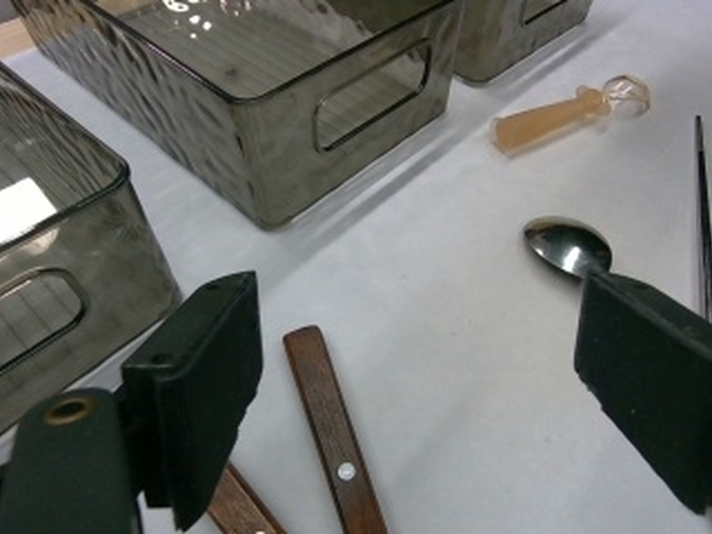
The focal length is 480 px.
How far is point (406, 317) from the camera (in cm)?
21.6
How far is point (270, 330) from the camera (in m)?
0.209
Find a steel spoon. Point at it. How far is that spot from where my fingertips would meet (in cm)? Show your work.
Where the fingertips would meet: at (426, 295), depth ~ 11.2 cm
Steel spoon: at (566, 248), depth ~ 23.5 cm
Forward = object depth - fingertip depth = 23.5 - 11.2 = 12.3 cm
Right of the fingertips ~ 8.0 cm
Down from the fingertips ~ -1.6 cm
Straight-line distance = sqrt(forward**2 + right**2 + down**2) = sqrt(12.3**2 + 8.0**2 + (-1.6)**2) = 14.8 cm
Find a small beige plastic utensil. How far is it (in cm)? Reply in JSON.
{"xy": [559, 116], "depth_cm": 29.2}
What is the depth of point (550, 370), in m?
0.202
